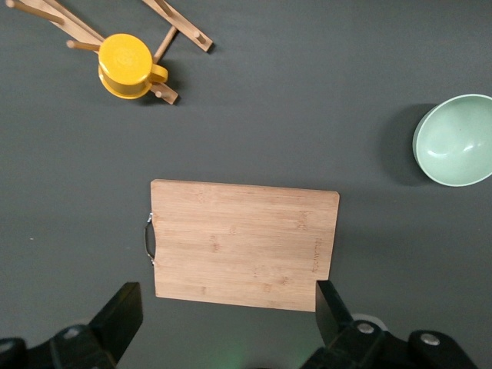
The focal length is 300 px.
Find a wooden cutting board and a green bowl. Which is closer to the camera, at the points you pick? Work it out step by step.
Wooden cutting board: pixel (236, 245), depth: about 54.7 cm
Green bowl: pixel (453, 134), depth: about 47.7 cm
Depths: 47.7 < 54.7
Closer to the camera: green bowl
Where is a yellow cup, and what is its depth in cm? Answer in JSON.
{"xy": [128, 72], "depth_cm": 39.4}
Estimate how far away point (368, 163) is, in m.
0.503
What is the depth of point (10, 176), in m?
0.560
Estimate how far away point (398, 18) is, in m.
0.447
